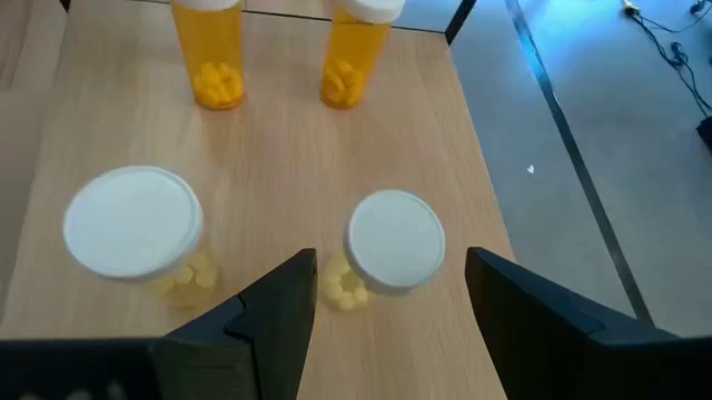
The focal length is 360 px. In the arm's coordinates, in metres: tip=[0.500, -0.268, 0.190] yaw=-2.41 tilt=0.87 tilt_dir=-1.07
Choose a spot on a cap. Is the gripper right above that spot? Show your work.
Cap: at (131, 229)
Spot straight below the gripper: (398, 261)
Gap right in the picture ≈ -0.067 m
Gap up in the picture ≈ -0.004 m
Picture right, in the arm's axes = (cos(yaw), sin(yaw)) = (cos(-2.41), sin(-2.41)) = (-0.744, -0.668)
Picture up, in the arm's axes = (-sin(yaw), cos(yaw)) = (0.668, -0.744)
Move = gap right · picture right + gap up · picture up = -0.067 · (-0.744, -0.668) + (-0.004) · (0.668, -0.744) = (0.047, 0.048) m
Target = tip + move = (0.500, -0.268) + (0.047, 0.048) = (0.547, -0.220) m
Length of the move = √(0.047² + 0.048²) = 0.067 m
Lined up (within 0.02 m)? 0.067 ≥ 0.02, so no
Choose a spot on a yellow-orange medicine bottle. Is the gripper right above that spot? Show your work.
Yellow-orange medicine bottle: at (206, 18)
Spot straight below the gripper: (398, 261)
Gap right in the picture ≈ -0.068 m
Gap up in the picture ≈ 0.075 m
Picture right, in the arm's axes = (cos(yaw), sin(yaw)) = (cos(-2.41), sin(-2.41)) = (-0.744, -0.668)
Picture up, in the arm's axes = (-sin(yaw), cos(yaw)) = (0.668, -0.744)
Move = gap right · picture right + gap up · picture up = -0.068 · (-0.744, -0.668) + 0.075 · (0.668, -0.744) = (0.101, -0.010) m
Target = tip + move = (0.500, -0.268) + (0.101, -0.010) = (0.601, -0.278) m
Length of the move = √(0.101² + (-0.010)²) = 0.101 m
Lined up (within 0.02 m)? 0.101 ≥ 0.02, so no
